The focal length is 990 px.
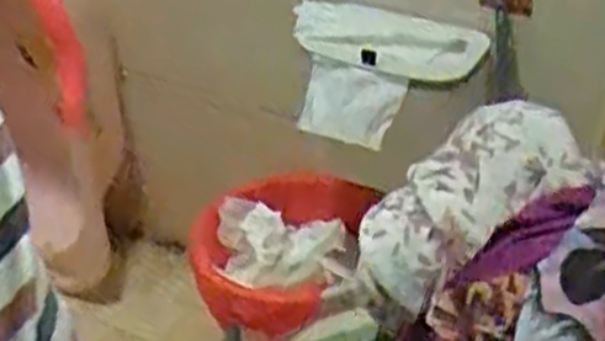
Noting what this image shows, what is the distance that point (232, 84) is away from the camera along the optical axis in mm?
1665

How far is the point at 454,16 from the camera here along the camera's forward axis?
4.778 feet

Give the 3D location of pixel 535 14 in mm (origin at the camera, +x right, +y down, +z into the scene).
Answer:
(320, -216, 1346)

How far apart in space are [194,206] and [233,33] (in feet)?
1.074

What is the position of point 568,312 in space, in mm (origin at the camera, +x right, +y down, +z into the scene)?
(88, 47, 323)

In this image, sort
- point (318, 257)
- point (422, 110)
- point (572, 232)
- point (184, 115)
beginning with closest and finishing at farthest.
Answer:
point (572, 232)
point (422, 110)
point (318, 257)
point (184, 115)

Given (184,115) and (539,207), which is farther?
(184,115)

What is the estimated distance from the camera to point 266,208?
165.8 cm

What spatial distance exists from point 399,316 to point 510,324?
11.2 cm

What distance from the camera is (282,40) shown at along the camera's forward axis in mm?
1492

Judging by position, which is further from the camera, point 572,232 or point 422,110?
point 422,110

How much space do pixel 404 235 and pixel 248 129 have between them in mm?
1257

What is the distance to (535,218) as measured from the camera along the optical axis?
14.75 inches

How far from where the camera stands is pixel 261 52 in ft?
5.103

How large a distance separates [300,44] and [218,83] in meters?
0.284

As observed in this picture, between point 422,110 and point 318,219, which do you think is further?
point 318,219

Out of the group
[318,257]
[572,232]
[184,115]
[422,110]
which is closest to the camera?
[572,232]

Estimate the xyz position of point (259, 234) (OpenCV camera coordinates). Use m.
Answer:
(-0.070, 0.105, 1.633)

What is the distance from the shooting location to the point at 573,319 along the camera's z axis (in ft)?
1.054

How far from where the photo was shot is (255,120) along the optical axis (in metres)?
1.648

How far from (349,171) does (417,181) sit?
3.596 ft

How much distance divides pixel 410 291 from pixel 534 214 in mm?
70

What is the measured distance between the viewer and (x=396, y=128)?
4.548ft
